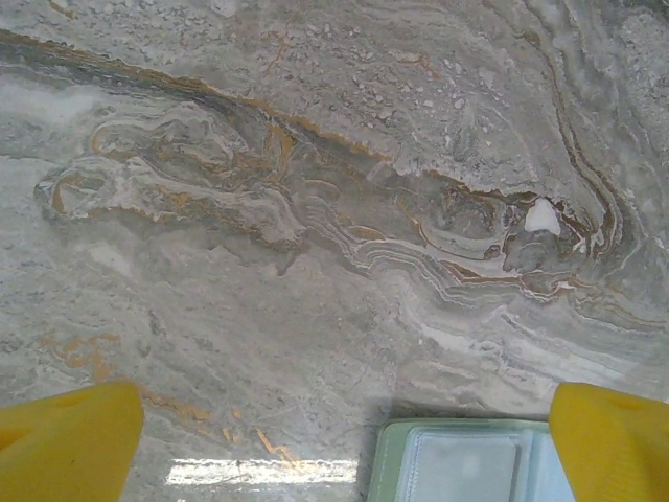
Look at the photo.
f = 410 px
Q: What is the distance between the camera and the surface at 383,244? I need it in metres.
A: approximately 0.189 m
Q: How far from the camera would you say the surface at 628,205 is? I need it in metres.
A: approximately 0.221 m
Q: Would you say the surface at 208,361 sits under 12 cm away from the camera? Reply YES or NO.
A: NO
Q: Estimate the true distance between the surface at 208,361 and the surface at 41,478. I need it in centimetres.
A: approximately 10.8 cm
